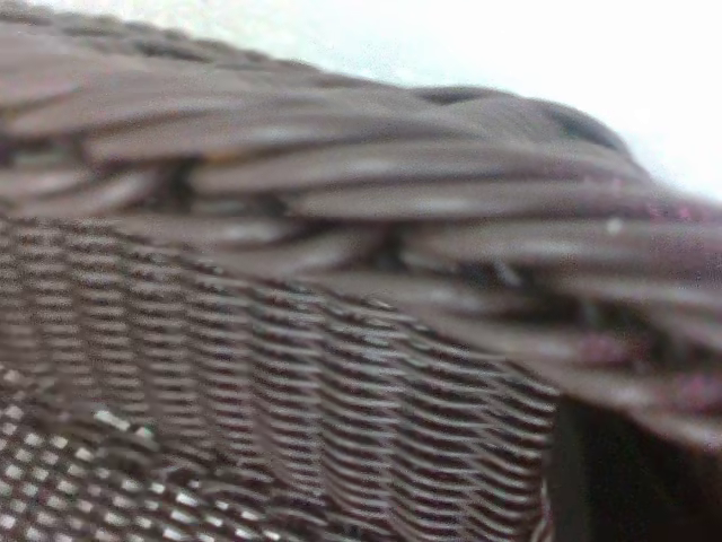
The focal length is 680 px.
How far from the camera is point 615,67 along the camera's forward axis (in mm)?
152

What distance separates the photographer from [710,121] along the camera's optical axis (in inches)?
5.81

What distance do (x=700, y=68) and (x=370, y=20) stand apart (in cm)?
7.7

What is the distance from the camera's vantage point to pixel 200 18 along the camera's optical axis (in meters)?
0.195

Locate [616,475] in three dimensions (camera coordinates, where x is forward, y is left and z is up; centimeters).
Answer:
(9.7, -3.7, -2.8)

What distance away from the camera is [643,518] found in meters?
0.087

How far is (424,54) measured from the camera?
0.170 m

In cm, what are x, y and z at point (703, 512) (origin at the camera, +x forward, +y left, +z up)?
(11.2, -5.6, -3.8)

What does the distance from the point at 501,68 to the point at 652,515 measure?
10.9 cm

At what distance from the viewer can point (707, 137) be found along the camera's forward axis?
0.489 feet

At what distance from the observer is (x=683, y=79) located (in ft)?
0.482

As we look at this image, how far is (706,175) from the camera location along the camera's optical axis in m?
0.151

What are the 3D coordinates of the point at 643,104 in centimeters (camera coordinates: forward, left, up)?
(15.2, -6.3, 3.8)

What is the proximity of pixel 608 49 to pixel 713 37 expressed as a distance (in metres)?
0.020

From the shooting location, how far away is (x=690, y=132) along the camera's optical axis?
0.492ft
